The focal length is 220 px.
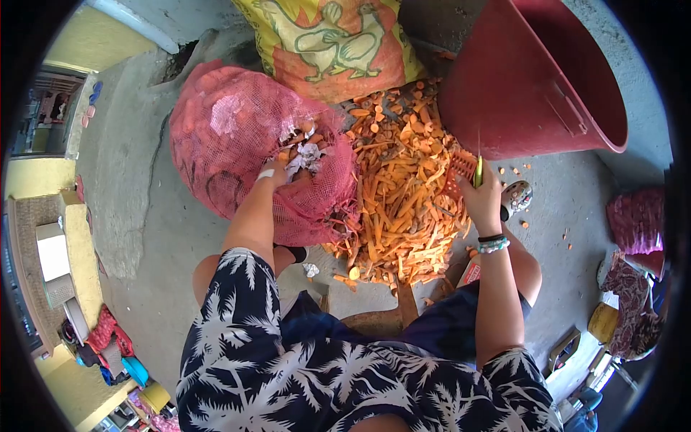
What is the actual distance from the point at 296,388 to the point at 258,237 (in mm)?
225

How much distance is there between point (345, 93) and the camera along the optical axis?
22.38 inches

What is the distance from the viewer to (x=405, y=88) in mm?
655

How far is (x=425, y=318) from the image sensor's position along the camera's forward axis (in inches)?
15.24

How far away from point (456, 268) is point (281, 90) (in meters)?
0.83

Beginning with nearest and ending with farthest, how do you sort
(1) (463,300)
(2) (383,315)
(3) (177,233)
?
(1) (463,300), (2) (383,315), (3) (177,233)

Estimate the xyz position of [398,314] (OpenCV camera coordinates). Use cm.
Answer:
(13.1, 22.3, 47.3)

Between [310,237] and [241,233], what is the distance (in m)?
0.34

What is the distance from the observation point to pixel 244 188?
0.53m

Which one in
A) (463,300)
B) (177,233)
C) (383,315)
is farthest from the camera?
(177,233)

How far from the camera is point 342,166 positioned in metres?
0.57

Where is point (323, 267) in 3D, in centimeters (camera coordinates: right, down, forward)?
(-6.6, 16.8, 76.3)

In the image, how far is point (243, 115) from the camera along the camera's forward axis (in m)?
0.48

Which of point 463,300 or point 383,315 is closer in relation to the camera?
point 463,300

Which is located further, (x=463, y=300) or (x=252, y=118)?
(x=252, y=118)

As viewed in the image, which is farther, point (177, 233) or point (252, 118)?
point (177, 233)

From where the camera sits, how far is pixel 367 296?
0.75 m

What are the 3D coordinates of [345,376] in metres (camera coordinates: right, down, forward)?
(0.003, 0.158, 0.182)

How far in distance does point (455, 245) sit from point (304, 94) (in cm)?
69.4

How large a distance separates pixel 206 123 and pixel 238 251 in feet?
1.39

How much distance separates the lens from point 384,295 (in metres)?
0.75

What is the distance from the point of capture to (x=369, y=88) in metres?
0.56

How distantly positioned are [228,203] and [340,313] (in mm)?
541
